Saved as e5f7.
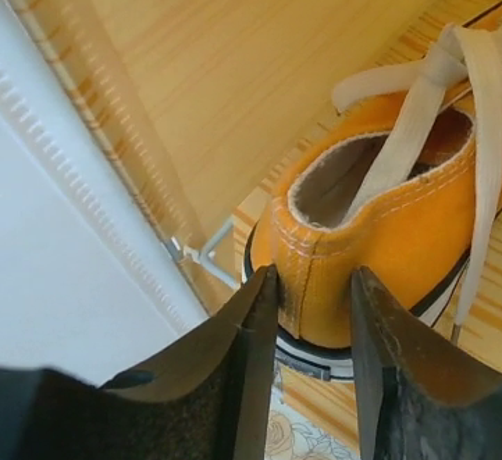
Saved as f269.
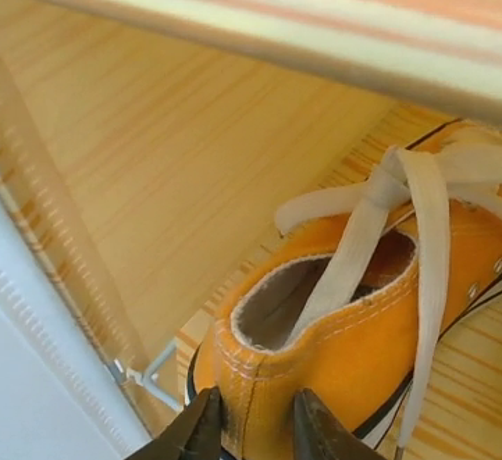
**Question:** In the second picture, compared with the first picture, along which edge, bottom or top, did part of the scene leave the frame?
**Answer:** bottom

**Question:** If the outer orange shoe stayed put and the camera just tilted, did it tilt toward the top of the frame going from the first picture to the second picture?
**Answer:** yes

